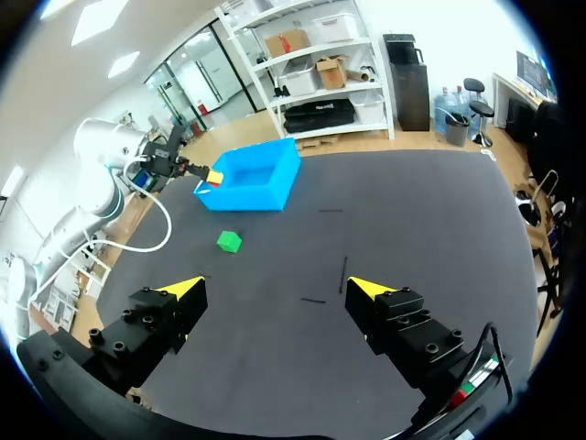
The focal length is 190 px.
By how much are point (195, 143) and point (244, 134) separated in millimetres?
1669

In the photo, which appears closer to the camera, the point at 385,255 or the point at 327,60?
the point at 385,255

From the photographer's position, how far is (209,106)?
140.93 inches

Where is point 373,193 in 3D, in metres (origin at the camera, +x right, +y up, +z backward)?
(0.167, 0.037, -0.331)

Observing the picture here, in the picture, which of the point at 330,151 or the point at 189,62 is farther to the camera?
the point at 189,62

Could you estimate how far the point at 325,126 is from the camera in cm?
174.0

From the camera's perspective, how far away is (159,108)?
366.5 centimetres

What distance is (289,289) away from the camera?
27.6cm

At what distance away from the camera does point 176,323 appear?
0.069 m

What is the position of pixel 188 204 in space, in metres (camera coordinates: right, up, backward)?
(-0.301, 0.028, -0.567)

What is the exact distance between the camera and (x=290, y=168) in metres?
0.411

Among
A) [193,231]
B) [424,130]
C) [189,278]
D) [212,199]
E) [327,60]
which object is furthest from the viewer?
[424,130]

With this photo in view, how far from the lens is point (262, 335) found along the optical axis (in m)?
0.239

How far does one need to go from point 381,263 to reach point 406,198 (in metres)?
0.134

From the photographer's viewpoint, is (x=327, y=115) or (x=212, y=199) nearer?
(x=212, y=199)

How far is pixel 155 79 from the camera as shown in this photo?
10.183ft

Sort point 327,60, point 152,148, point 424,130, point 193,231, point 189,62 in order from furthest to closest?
point 189,62, point 424,130, point 327,60, point 193,231, point 152,148

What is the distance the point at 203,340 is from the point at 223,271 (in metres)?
0.139

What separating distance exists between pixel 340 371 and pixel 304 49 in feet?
5.985

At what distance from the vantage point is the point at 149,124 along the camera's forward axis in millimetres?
3694

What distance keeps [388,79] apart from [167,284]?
220.3 centimetres

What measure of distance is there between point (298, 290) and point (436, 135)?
1980 millimetres

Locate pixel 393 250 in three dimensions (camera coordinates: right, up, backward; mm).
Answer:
(162, -54, -248)
